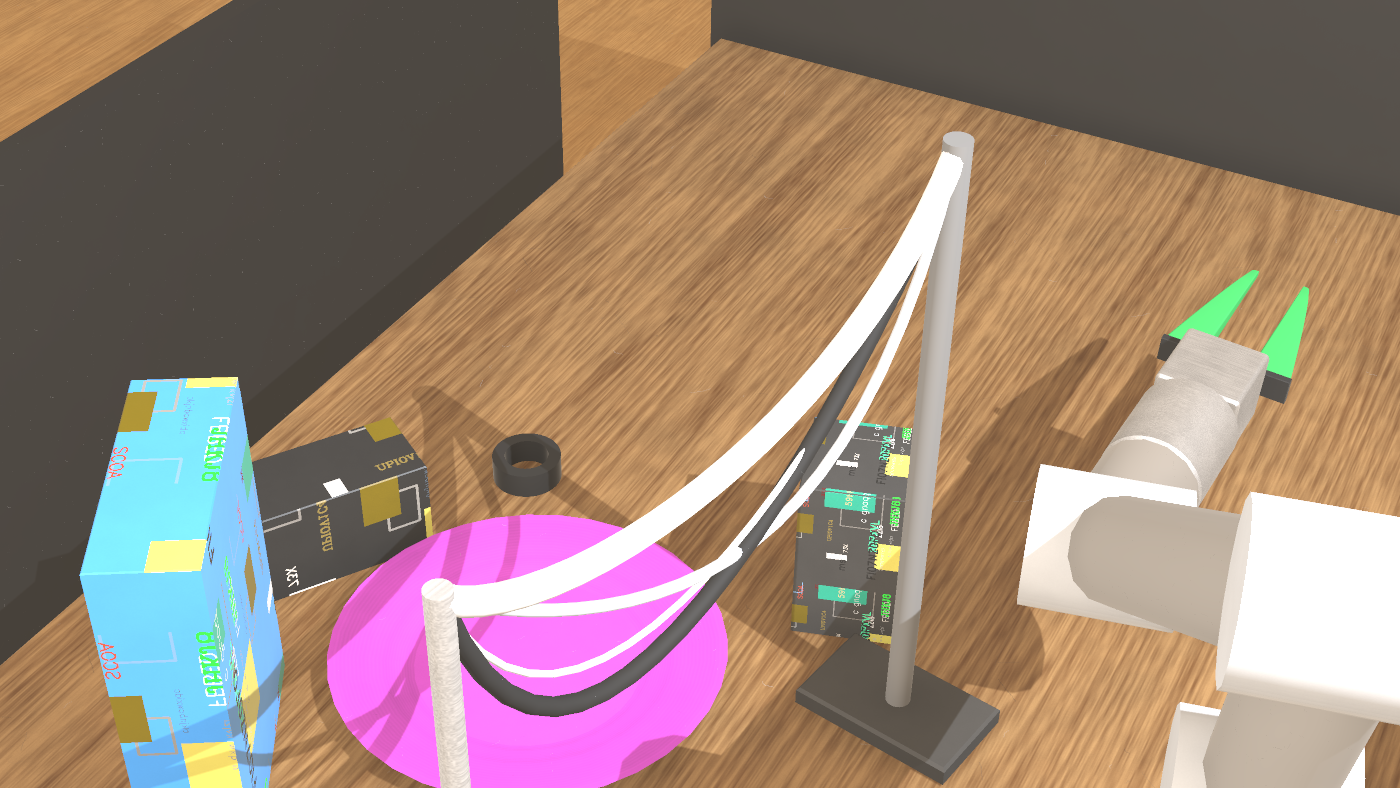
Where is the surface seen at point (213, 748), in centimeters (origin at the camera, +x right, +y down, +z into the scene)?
(-27.1, 19.7, 108.8)

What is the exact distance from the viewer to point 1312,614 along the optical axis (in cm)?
77.8

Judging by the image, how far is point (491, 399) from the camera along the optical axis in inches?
59.55

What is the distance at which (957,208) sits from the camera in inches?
39.96

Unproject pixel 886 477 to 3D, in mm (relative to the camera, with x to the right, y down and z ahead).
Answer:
(119, 53, 1248)

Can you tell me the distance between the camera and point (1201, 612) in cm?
90.3

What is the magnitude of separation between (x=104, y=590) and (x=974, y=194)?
975 millimetres

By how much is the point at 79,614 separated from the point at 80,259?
1.135 ft

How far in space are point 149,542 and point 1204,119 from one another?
3.663 feet

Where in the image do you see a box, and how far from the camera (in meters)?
(185, 591), 1.015 meters

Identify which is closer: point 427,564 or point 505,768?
point 505,768

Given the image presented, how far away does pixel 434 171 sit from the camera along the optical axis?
6.480ft

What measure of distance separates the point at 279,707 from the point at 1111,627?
0.554 m

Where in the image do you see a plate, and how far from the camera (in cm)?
[498,734], 123.3 cm

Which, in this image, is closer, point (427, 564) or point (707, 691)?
point (707, 691)

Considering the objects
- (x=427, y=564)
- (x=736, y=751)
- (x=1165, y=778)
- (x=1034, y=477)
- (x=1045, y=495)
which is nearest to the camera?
(x=1165, y=778)

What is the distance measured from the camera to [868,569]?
127.0cm

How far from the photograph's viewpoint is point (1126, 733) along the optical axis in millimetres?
1247

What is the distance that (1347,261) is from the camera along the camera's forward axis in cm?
168.3
